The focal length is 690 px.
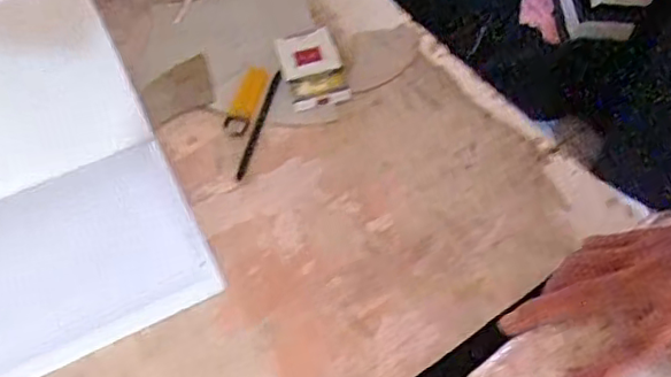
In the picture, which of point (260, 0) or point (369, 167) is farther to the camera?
point (260, 0)

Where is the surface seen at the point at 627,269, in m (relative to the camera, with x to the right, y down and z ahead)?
(0.190, 0.053, 0.450)

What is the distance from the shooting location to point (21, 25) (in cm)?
66.0

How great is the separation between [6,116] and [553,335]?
0.521 meters

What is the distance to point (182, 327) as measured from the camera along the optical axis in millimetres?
576

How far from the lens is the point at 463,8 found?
1.892 metres

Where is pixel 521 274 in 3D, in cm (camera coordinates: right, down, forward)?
(15.6, 7.2, 58.2)

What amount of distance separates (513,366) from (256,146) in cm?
33.8

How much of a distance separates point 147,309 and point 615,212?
412 mm

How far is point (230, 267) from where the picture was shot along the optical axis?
601mm

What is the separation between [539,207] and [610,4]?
115.1 cm

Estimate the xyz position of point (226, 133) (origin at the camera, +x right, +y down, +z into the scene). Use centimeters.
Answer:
(-10.7, -5.4, 68.2)

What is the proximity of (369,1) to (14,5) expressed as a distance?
37.1cm

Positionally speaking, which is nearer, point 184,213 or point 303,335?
point 303,335

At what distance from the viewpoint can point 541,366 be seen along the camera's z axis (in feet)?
1.448

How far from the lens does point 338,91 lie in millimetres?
697

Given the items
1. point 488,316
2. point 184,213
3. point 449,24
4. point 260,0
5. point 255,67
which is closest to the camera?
point 488,316

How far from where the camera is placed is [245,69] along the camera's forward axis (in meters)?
0.712

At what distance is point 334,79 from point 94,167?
0.813 feet

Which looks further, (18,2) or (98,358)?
(18,2)

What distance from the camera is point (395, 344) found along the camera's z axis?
1.819 ft

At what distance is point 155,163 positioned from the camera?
2.164ft

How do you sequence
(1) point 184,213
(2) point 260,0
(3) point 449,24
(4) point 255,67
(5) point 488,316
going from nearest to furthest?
(5) point 488,316
(1) point 184,213
(4) point 255,67
(2) point 260,0
(3) point 449,24
